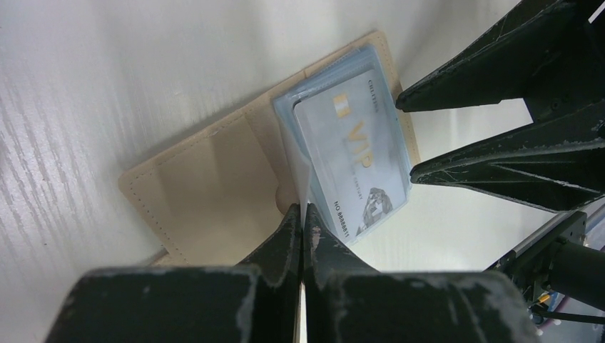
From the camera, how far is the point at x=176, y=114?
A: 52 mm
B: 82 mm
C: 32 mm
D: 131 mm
D
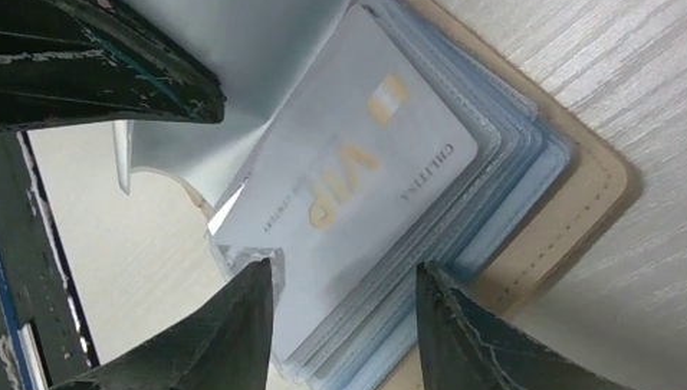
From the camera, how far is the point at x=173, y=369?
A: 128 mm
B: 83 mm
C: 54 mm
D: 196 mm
B
